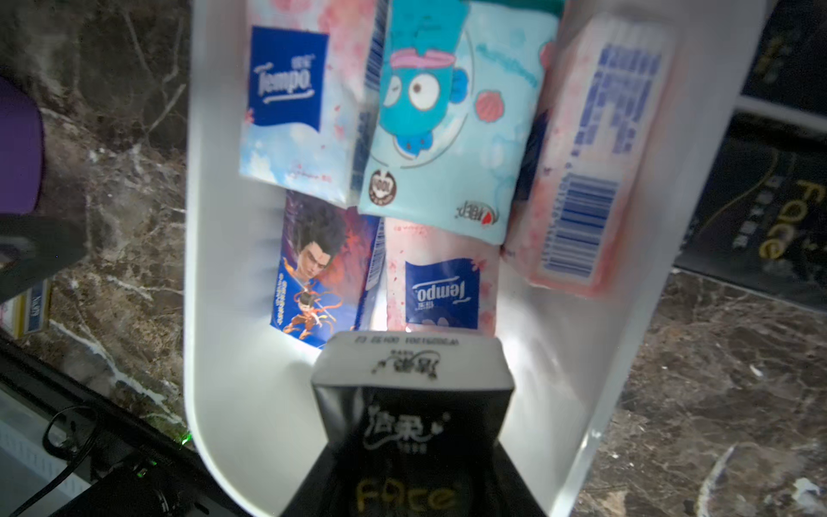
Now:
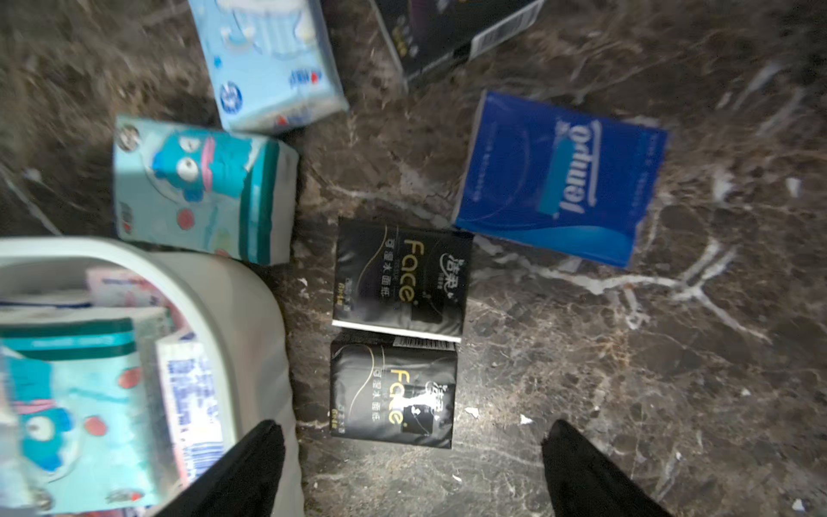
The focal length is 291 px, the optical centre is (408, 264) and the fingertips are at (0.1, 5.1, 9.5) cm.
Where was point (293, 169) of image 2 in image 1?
out of view
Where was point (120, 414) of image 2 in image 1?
[523, 99]
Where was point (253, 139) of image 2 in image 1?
out of view
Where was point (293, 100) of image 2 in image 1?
out of view
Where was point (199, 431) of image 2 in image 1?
[594, 159]
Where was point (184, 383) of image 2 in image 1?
[609, 84]
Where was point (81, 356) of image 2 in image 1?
[510, 3]
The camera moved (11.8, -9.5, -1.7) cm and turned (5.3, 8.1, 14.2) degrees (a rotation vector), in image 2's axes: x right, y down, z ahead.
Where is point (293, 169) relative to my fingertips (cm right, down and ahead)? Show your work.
Match in image 1: out of view, so can't triangulate
Depth by eye ≈ 14.5 cm
Right of the camera ≈ -5.8 cm
Down from the camera ≈ -4.4 cm
Offset = (right, down, depth) - fingertips = (-5.8, -4.4, 14.5) - (0.1, 5.1, 9.5) = (-5.9, -9.5, 5.0) cm
Would closing now pinch that exact spot? no
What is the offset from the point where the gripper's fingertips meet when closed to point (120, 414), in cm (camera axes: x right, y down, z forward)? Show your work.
Match in image 1: (523, 99)
Lens distortion: small
Without the rotation = (523, 99) rotated by (-5.3, -8.1, -14.2) degrees = (437, 121)
Shift in x = 437 - 120 = 317 px
Pixels from centre = 437 - 408 = 29 px
Depth = (focal length · move right - pixels from centre · move ahead) / shift = (291 · 11.8 - 29 · (-1.7)) / 317 = (3433.8 - (-49.3)) / 317 = 3483.1 / 317 = 11.0 cm
Right of the camera ≈ -11.0 cm
Down from the camera ≈ 5.3 cm
Offset = (right, down, depth) - fingertips = (-11.0, 5.3, 11.0) - (0.1, 5.1, 9.5) = (-11.1, 0.2, 1.5) cm
Would closing now pinch that exact spot? no
